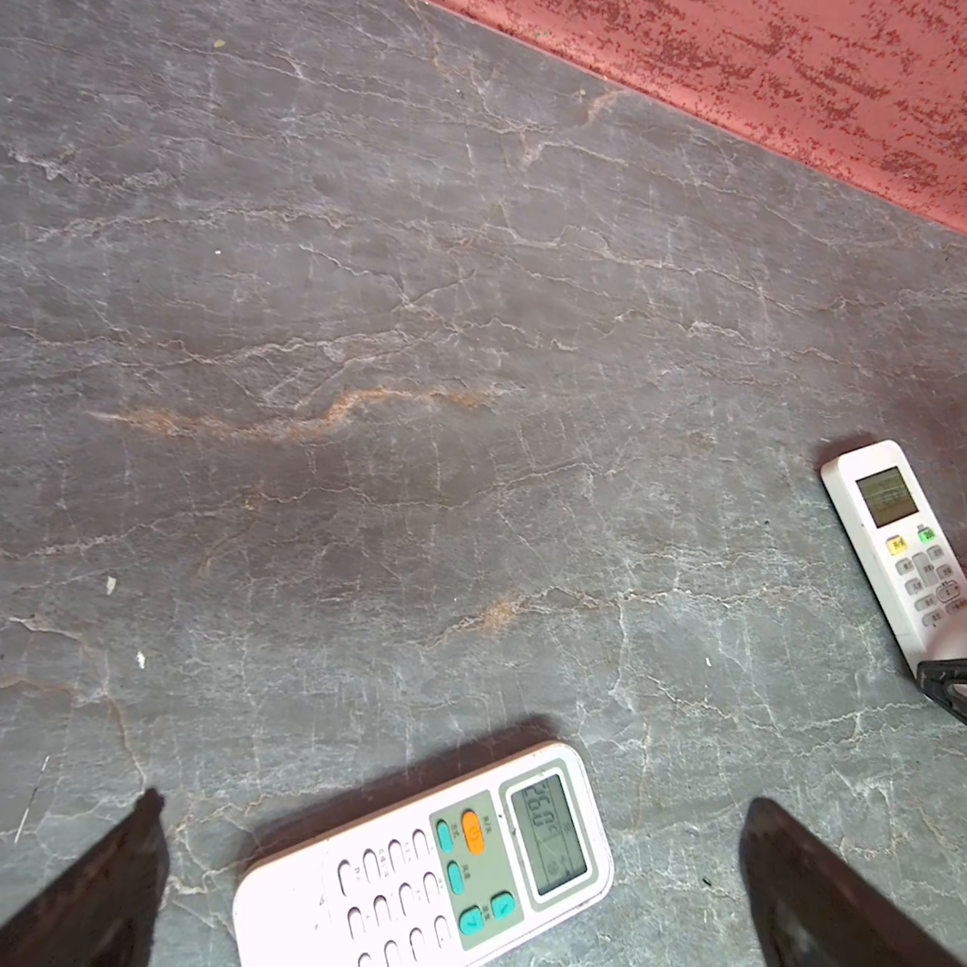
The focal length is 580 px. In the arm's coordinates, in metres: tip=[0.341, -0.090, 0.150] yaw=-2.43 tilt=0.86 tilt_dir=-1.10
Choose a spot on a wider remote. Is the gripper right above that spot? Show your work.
Wider remote: pixel (349, 921)
Where the gripper would land: (346, 781)
Gap right in the image ≈ 0.002 m
Gap up in the image ≈ -0.040 m
Image right, in the arm's axes = (cos(yaw), sin(yaw)) = (cos(-2.43), sin(-2.43)) = (-0.757, -0.653)
Image up, in the arm's axes = (-sin(yaw), cos(yaw)) = (0.653, -0.757)
Move = gap right * image right + gap up * image up = 0.002 * (-0.757, -0.653) + (-0.040) * (0.653, -0.757) = (-0.028, 0.029) m
New position = tip + move = (0.341, -0.090) + (-0.028, 0.029) = (0.313, -0.061) m
Distance to move = sqrt((-0.028)^2 + 0.029^2) = 0.040 m
Lined up (within 0.02 m)? 0.040 >= 0.02, so no
